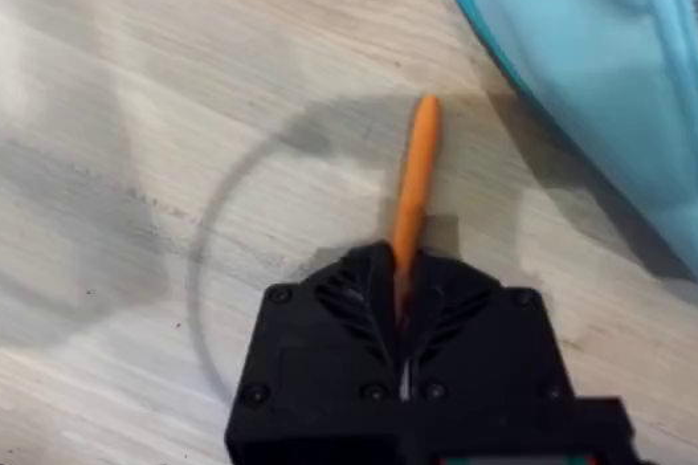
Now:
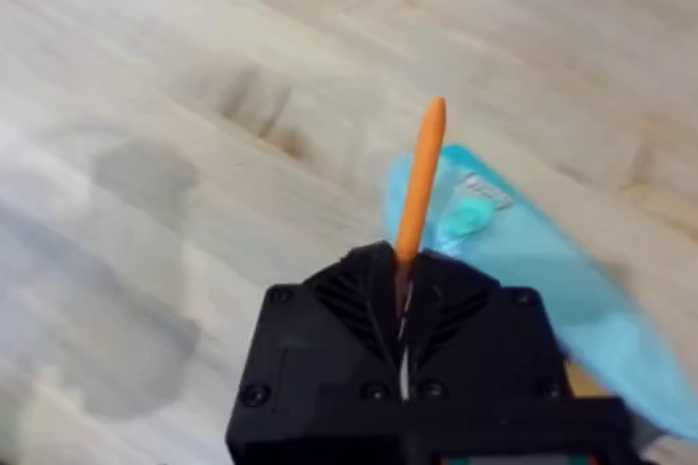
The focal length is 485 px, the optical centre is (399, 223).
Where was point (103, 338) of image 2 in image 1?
out of view
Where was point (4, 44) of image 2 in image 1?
out of view
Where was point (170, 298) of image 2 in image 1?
[87, 157]
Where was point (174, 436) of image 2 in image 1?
[149, 366]
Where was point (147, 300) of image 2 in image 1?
[49, 164]
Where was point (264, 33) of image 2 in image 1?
out of view
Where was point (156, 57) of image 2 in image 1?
out of view
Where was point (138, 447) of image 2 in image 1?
[98, 386]
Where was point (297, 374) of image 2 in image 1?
on the gripper
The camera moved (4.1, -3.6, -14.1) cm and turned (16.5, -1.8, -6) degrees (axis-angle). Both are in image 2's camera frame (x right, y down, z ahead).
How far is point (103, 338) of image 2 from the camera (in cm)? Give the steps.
In image 1: out of view, so can't triangulate
Estimated depth ~ 34.9 cm
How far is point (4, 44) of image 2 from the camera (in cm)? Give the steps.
In image 1: out of view, so can't triangulate
Estimated depth ~ 38.4 cm
